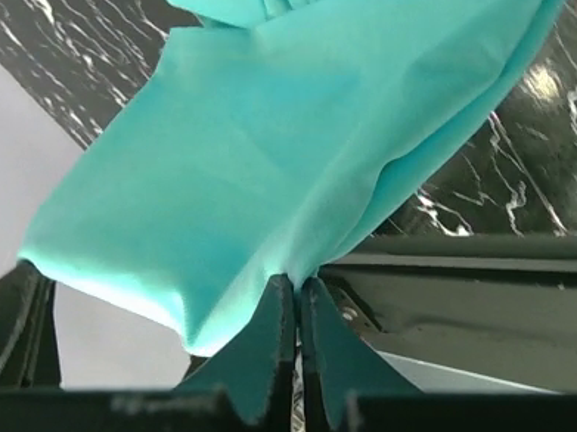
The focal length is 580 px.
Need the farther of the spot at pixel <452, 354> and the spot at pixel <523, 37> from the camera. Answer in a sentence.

That's the spot at pixel <452, 354>.

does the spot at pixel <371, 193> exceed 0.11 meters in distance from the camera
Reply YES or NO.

YES.

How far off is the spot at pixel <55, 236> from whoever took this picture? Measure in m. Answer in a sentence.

Its depth is about 0.262 meters.

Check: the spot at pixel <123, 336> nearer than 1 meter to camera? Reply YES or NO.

YES.

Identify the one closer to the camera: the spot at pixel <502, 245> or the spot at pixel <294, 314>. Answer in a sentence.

The spot at pixel <294, 314> is nearer the lens.

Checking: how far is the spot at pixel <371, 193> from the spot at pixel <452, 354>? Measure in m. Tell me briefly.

Somewhere around 0.360 meters.

